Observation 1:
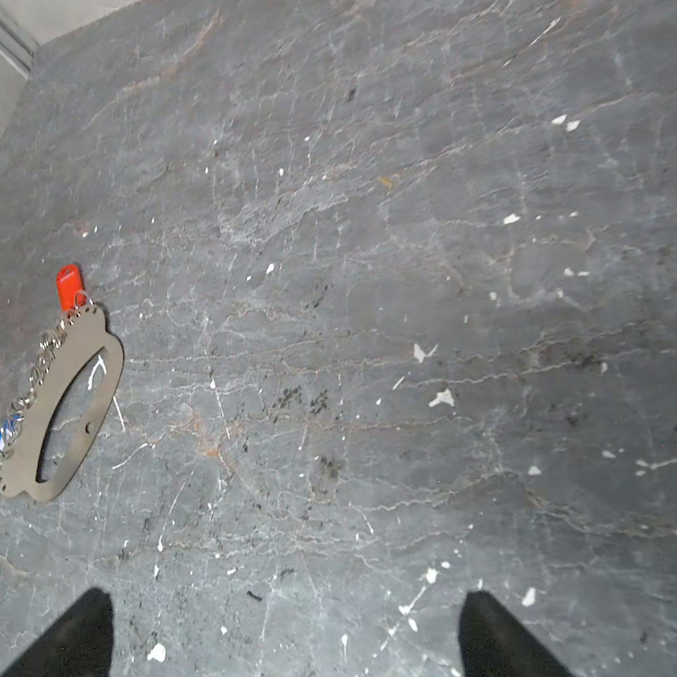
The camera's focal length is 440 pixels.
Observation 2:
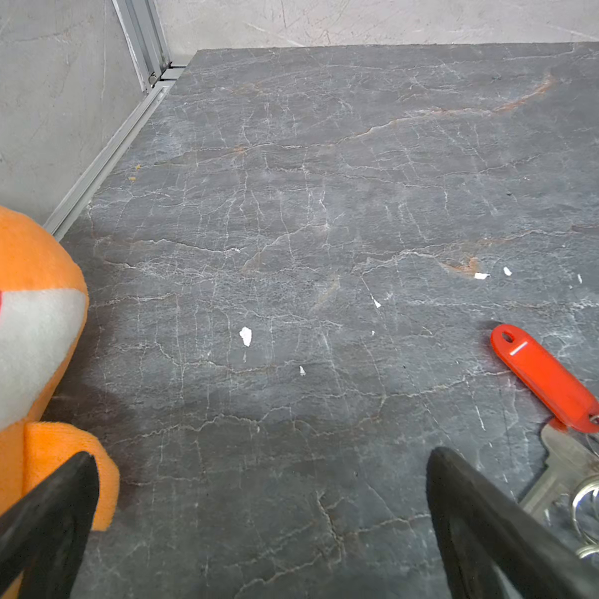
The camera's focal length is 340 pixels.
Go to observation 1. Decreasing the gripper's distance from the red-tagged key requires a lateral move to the left.
